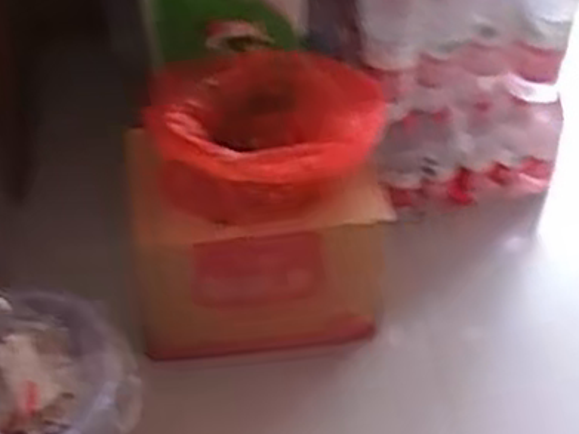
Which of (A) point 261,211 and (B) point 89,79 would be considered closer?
(A) point 261,211

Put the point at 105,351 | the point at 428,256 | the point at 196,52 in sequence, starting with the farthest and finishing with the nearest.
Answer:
the point at 428,256 → the point at 196,52 → the point at 105,351

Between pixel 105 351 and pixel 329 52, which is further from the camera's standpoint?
pixel 329 52

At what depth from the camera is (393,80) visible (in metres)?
1.640

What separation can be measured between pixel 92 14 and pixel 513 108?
0.702m

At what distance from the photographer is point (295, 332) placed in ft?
5.315

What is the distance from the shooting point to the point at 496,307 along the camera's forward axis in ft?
7.034

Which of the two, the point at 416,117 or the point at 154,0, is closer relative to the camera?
the point at 154,0

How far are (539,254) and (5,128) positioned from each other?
106.9 cm

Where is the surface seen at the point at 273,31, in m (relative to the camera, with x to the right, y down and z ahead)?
(-0.024, -0.264, 1.463)

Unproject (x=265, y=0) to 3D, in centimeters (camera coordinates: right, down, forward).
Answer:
(-3.3, -29.8, 141.0)

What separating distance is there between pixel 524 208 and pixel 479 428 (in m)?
0.490

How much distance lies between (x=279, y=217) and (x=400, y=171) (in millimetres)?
369

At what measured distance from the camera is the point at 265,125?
1526 millimetres

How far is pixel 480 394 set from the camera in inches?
84.44

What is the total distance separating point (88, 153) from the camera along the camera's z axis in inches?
66.08

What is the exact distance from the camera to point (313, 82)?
151.4 cm

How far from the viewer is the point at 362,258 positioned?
1498 millimetres

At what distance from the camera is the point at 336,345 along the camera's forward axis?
5.457ft

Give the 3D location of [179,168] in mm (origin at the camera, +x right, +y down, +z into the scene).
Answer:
(-154, -69, 1431)

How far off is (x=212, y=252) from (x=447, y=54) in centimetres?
48.2

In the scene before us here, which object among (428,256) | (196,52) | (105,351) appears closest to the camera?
(105,351)

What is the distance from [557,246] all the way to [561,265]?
0.132 feet
